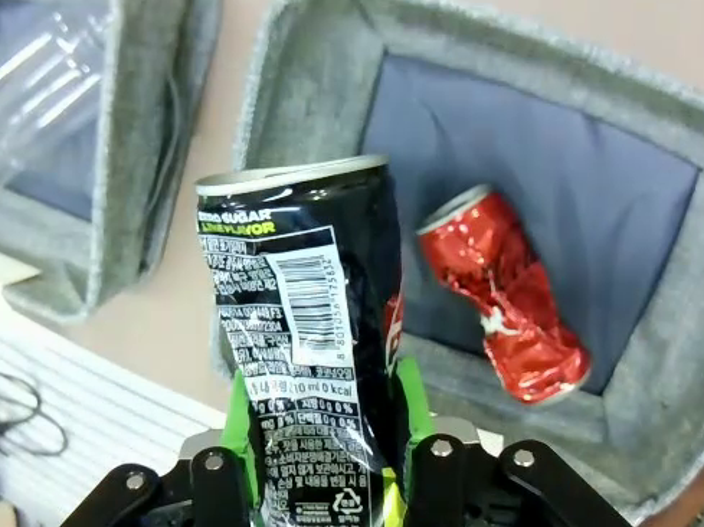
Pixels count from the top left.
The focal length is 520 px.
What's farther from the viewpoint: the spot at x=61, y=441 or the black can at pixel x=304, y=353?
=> the spot at x=61, y=441
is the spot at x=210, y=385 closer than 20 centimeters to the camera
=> no
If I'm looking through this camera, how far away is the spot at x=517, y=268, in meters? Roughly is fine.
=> 0.27 meters
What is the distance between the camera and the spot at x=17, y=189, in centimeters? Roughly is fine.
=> 36 centimeters
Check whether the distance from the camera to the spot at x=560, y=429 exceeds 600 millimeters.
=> no
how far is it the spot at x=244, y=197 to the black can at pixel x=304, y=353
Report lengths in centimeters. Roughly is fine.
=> 4 centimeters
